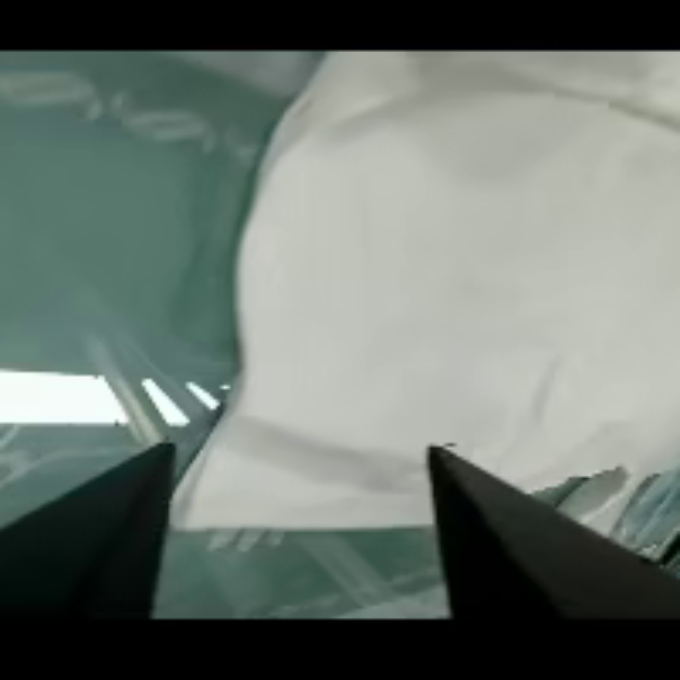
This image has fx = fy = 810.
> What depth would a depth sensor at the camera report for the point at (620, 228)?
approximately 42.5 centimetres
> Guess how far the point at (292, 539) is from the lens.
approximately 37.6 centimetres
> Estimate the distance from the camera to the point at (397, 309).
approximately 32.9 centimetres
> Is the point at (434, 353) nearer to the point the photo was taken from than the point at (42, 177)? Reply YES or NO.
NO
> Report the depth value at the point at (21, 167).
approximately 19.3 centimetres
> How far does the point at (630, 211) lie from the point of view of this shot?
approximately 42.2 centimetres
